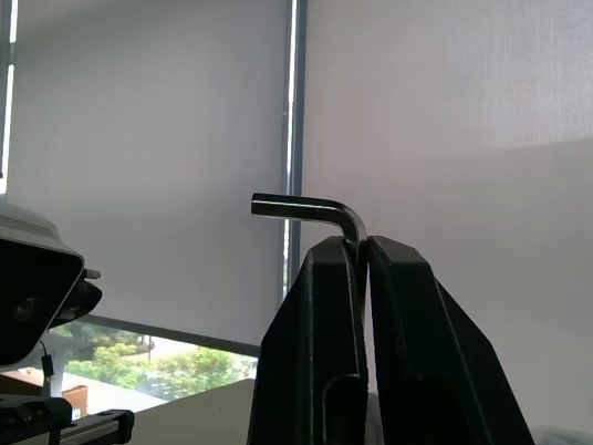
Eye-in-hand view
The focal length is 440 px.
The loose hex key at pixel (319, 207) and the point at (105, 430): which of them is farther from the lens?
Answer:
the point at (105, 430)
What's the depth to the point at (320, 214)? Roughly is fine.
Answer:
0.11 meters
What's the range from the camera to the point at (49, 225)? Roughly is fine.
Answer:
0.15 meters
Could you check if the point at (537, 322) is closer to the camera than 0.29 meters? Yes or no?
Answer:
no
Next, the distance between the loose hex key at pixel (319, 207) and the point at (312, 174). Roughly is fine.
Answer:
0.64 meters
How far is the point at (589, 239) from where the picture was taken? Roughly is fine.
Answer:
0.52 meters
